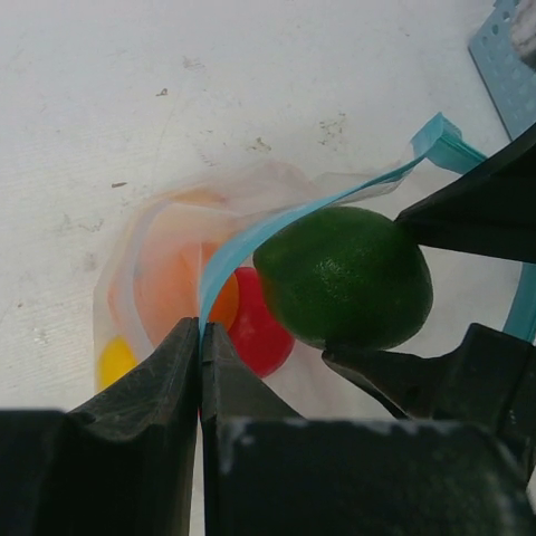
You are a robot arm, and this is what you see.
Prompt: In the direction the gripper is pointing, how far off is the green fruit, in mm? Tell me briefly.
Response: Around 45mm to go.

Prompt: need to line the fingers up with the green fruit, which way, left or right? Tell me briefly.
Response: Right, I think.

